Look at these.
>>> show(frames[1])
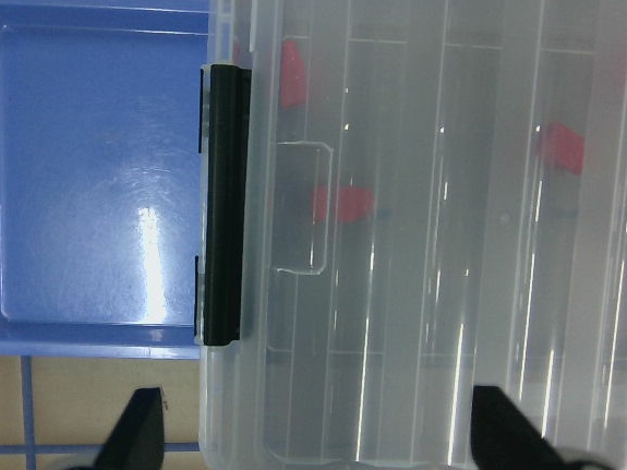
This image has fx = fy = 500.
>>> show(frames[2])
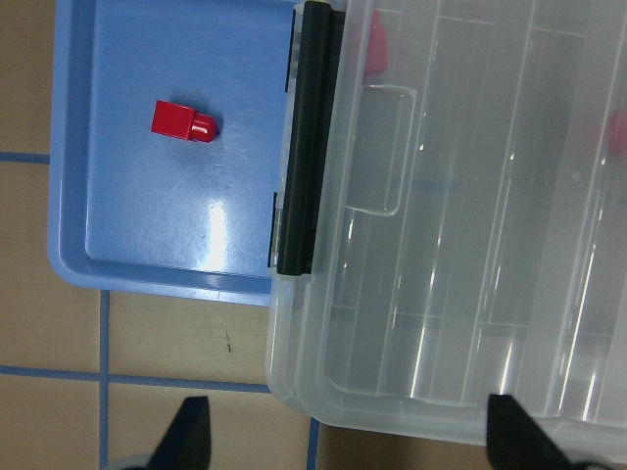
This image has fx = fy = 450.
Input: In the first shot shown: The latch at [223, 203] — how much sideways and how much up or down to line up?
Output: 49 mm to the left and 45 mm up
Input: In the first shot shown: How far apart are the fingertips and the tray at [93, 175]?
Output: ~388 mm
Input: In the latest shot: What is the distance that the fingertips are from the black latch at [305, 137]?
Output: ~184 mm
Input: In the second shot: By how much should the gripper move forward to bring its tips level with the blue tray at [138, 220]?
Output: ~325 mm
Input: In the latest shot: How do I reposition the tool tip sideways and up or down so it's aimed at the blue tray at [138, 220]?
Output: 200 mm to the left and 41 mm up
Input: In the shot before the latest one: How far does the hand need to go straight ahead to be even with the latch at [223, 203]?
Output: ~162 mm
